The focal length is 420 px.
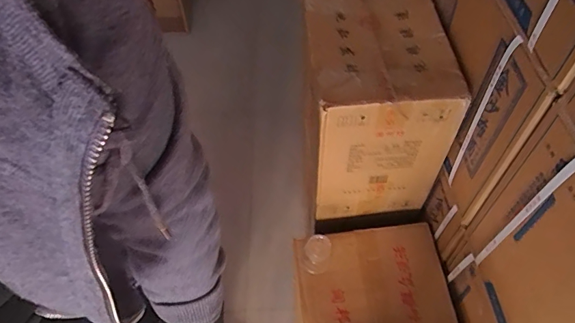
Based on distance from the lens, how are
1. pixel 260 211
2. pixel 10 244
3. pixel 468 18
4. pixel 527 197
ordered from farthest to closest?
1. pixel 260 211
2. pixel 468 18
3. pixel 527 197
4. pixel 10 244

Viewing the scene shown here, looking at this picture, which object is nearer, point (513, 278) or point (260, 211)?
point (513, 278)

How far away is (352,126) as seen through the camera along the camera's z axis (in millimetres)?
645

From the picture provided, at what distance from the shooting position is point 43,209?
0.198m

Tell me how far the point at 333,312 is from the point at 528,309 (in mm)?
339

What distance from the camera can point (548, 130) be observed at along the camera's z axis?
45.4cm

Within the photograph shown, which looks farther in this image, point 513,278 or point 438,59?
point 438,59

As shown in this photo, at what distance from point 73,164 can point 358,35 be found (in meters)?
0.612

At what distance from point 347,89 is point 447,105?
0.496ft

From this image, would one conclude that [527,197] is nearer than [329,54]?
Yes

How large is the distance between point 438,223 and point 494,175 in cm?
26.3

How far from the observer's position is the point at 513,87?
52.0cm

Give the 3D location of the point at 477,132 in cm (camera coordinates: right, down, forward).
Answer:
(29.3, -4.4, 63.0)

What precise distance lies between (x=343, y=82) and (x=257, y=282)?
0.862 meters

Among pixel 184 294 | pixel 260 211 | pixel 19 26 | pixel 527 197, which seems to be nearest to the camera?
pixel 19 26

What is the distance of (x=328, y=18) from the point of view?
739mm

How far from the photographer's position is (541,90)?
466 millimetres

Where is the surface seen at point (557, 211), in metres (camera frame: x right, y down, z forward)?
(0.307, 0.056, 0.451)

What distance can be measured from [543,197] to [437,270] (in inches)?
14.66

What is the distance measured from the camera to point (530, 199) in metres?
0.502

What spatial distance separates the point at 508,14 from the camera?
52.6 cm

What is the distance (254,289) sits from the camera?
1.309 metres

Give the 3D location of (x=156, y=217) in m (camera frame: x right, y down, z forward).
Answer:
(-0.082, 0.036, 0.276)
